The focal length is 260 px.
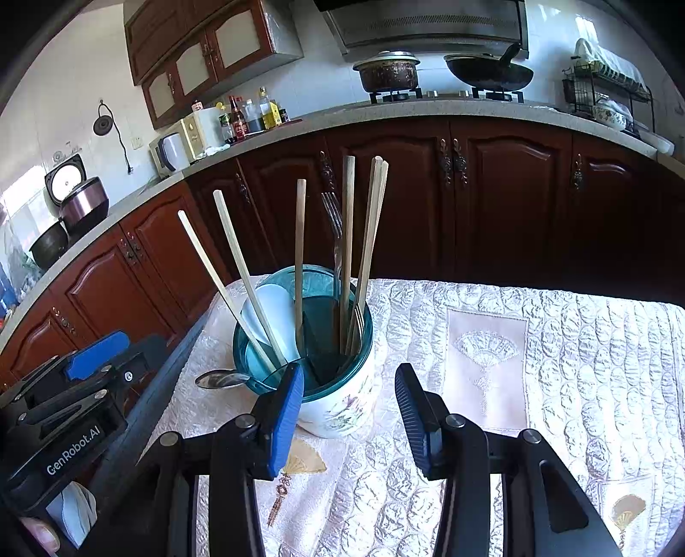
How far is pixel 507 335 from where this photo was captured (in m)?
0.265

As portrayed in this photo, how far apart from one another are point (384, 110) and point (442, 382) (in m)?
0.736

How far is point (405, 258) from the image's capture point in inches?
38.35

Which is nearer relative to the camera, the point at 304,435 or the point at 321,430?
the point at 321,430

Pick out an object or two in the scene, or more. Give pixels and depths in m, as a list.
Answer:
- metal spoon (221, 379): 0.176 m
- white spoon (268, 317): 0.238 m
- cream quilted cloth (557, 364): 0.230 m

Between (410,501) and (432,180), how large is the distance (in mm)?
819

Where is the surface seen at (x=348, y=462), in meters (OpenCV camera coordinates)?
(0.003, 0.158, 0.231)

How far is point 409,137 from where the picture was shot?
26.18 inches

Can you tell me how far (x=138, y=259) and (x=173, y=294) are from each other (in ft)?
0.882

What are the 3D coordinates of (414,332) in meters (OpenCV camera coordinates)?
(0.083, 0.033, 0.310)

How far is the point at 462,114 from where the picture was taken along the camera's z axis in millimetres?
540

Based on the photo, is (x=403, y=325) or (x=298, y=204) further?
(x=403, y=325)

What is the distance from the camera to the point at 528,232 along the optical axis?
0.704m

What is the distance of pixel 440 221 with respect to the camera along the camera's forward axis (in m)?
0.818

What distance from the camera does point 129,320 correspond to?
2.855ft

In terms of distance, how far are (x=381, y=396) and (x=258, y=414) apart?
221mm

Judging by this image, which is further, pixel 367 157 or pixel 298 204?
pixel 367 157

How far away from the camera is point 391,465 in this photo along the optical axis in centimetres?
21.9
